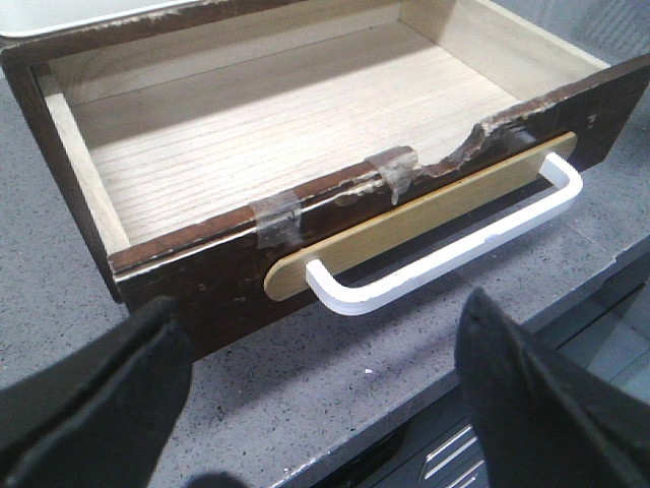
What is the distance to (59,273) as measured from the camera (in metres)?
0.413

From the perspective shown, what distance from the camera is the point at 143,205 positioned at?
0.975 feet

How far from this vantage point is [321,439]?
1.041 feet

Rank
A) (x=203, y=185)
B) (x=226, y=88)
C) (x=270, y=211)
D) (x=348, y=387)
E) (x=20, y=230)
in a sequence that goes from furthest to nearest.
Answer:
1. (x=20, y=230)
2. (x=226, y=88)
3. (x=348, y=387)
4. (x=203, y=185)
5. (x=270, y=211)

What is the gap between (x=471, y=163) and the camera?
0.805ft

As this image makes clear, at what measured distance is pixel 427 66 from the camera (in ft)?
1.336

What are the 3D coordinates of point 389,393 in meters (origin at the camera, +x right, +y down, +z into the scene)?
(0.043, 0.116, 0.338)

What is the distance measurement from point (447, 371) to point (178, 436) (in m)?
0.184

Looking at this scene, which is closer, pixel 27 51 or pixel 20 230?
pixel 27 51

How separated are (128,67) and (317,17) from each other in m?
0.158

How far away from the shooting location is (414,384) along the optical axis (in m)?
0.342

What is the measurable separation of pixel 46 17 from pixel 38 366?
0.236m

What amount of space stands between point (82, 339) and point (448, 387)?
0.269 metres

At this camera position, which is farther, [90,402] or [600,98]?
[600,98]

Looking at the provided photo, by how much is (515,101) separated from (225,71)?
0.736 feet

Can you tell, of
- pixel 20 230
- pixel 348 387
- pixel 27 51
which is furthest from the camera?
pixel 20 230

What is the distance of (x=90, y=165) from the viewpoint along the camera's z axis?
0.791 feet

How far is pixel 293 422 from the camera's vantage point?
0.324m

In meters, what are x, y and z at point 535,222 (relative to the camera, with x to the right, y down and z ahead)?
(0.106, 0.000, 0.252)

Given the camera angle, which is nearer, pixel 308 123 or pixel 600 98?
pixel 600 98

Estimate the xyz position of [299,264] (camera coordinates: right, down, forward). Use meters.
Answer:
(-0.012, 0.019, 0.220)

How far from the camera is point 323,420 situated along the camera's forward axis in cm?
32.6

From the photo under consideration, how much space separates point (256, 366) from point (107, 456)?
28.1 centimetres
